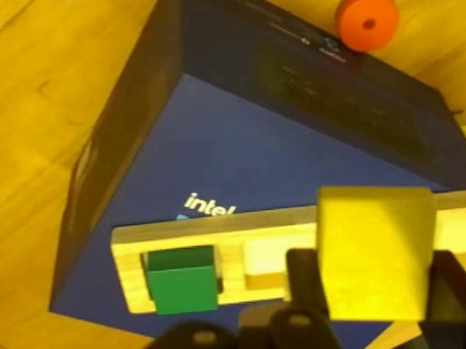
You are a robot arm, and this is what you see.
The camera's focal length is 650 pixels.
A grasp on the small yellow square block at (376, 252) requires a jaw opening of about 28 mm.
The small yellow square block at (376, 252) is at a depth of 161 mm.
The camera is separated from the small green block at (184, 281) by 314 mm.
